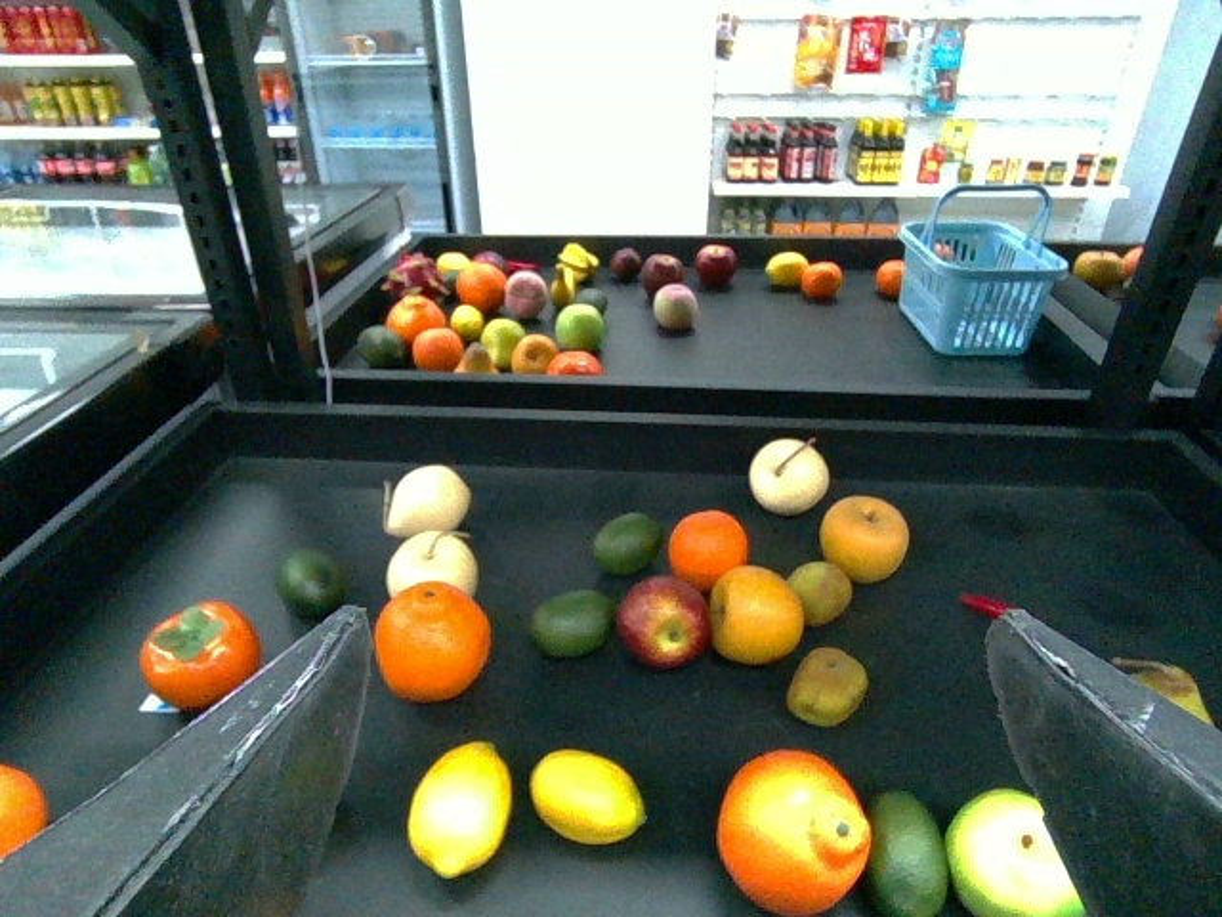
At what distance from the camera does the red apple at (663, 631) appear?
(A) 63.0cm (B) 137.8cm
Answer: A
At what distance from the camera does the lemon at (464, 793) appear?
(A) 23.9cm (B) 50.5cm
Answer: B
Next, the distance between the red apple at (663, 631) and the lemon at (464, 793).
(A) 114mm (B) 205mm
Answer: B
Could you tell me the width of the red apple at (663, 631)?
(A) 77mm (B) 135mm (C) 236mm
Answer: A
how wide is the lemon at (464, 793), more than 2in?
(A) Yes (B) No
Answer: A
